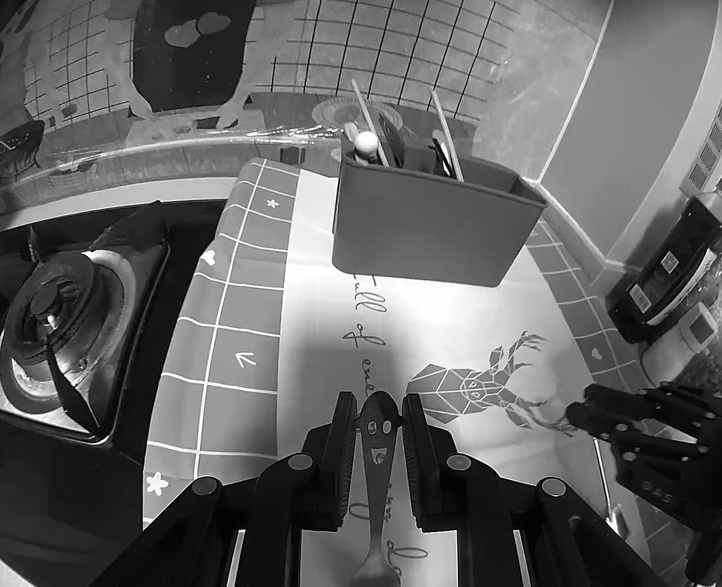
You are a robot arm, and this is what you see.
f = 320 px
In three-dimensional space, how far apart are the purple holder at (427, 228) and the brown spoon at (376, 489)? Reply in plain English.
The vector from the purple holder at (427, 228) to the brown spoon at (376, 489) has a length of 20.7cm.

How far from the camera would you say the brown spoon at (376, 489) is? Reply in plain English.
The brown spoon at (376, 489) appears at a camera distance of 11.0cm.

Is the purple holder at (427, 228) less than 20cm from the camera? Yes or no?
No

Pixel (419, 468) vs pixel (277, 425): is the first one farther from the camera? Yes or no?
No

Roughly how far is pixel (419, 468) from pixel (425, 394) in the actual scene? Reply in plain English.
Pixel (419, 468) and pixel (425, 394) sit about 15.0cm from each other.

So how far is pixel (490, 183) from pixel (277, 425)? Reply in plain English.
The segment joining pixel (490, 183) and pixel (277, 425) has a length of 30.3cm.

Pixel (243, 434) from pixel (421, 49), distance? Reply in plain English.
The direct distance between pixel (243, 434) and pixel (421, 49) works out to 43.8cm.

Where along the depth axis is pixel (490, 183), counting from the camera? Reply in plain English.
Pixel (490, 183) is at a depth of 30.4cm.

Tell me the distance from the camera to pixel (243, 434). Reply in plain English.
Measured from the camera, pixel (243, 434) is 17.1cm away.

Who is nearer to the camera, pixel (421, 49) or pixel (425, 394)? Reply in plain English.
Between pixel (421, 49) and pixel (425, 394), the one closer to the camera is pixel (425, 394).

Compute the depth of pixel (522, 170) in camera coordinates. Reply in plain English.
The image puts pixel (522, 170) at a depth of 44.2cm.

